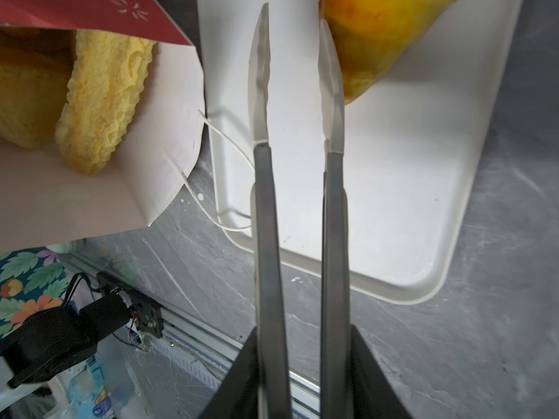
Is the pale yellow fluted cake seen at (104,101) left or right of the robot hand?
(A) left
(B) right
(A) left
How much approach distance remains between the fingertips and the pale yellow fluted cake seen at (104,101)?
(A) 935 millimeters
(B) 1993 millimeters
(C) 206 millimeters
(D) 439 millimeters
(C) 206 millimeters
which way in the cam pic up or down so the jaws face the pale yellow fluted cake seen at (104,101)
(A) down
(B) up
(B) up
